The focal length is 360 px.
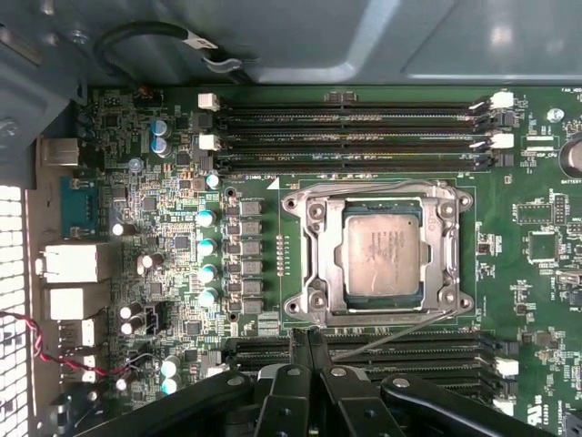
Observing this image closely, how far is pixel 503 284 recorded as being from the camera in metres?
0.20

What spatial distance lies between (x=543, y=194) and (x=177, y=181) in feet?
0.67

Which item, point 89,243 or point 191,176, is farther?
point 191,176

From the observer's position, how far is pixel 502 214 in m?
0.20

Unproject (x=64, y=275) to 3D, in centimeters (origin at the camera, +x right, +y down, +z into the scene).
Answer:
(-10.3, 2.3, 16.3)

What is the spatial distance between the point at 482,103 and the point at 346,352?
0.15 meters

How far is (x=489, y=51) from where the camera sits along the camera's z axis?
16.3 centimetres

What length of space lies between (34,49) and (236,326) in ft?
0.49

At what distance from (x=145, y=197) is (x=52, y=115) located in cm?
6.1

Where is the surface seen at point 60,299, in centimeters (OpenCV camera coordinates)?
(-10.6, 3.5, 16.5)

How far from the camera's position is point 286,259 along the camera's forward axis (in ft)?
0.65

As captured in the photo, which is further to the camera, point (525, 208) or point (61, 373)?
point (525, 208)

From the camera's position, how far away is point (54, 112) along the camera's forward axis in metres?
0.14

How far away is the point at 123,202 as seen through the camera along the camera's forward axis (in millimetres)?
194

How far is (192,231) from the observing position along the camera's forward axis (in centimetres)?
19.5

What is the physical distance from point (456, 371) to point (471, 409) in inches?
4.62

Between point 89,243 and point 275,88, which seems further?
point 275,88

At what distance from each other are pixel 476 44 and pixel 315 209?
104mm

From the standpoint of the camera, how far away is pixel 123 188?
193mm

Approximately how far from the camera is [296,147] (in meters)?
0.19

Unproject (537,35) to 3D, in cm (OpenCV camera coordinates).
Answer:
(10.5, -8.0, 15.0)
